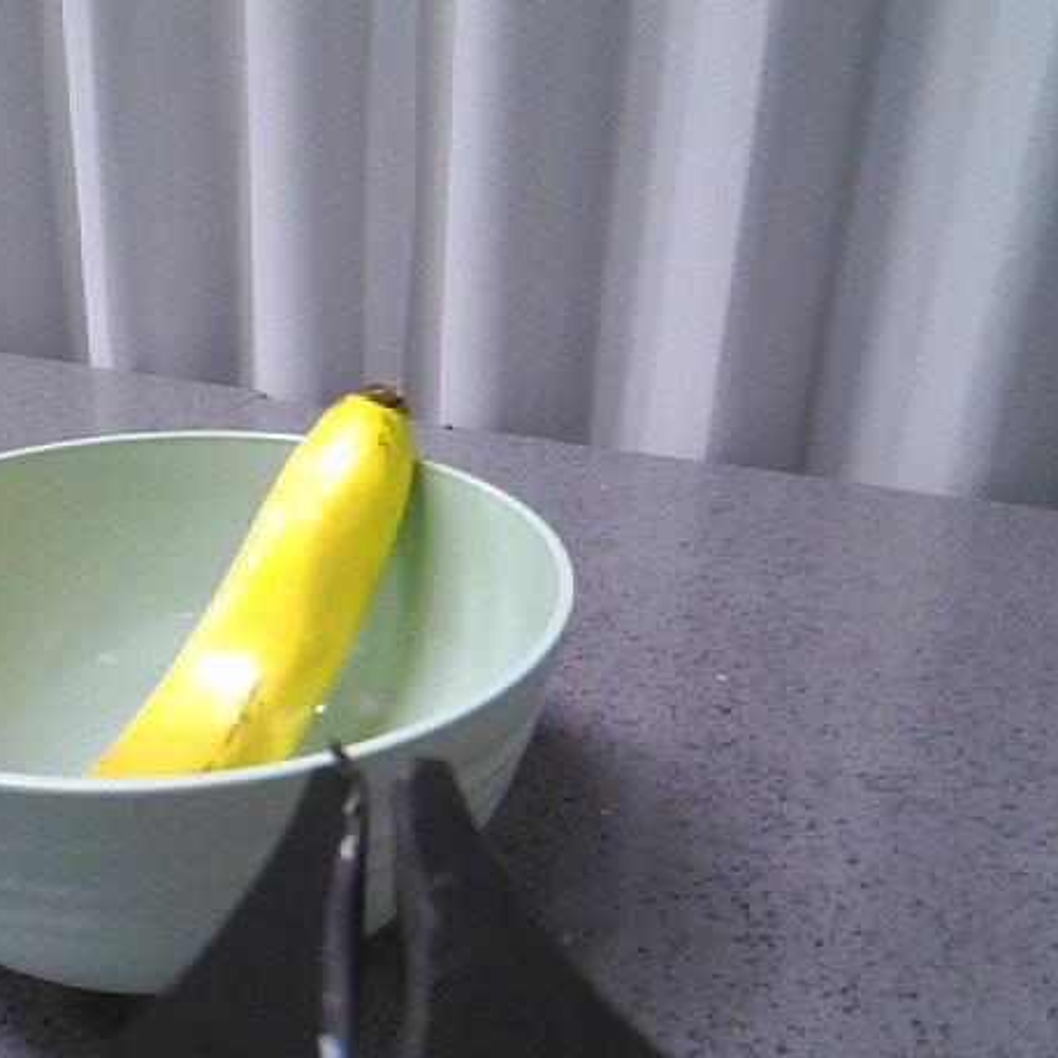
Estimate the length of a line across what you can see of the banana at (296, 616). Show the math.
Real span ≈ 4.0 cm
Endpoints: (229, 573), (346, 648)
Apparent span = sqrt((346 - 229)^2 + (648 - 573)^2) = 139 px
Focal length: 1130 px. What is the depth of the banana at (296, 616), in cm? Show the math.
Distance = focal length * real span / apparent span = 1130 * 4.0 / 139 = 32.5 cm
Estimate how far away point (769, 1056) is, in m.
0.265
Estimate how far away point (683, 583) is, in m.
0.501
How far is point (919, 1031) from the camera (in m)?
0.273
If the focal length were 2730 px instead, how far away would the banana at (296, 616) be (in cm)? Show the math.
Distance = focal length * real span / apparent span = 2730 * 4.0 / 139 = 78.6 cm
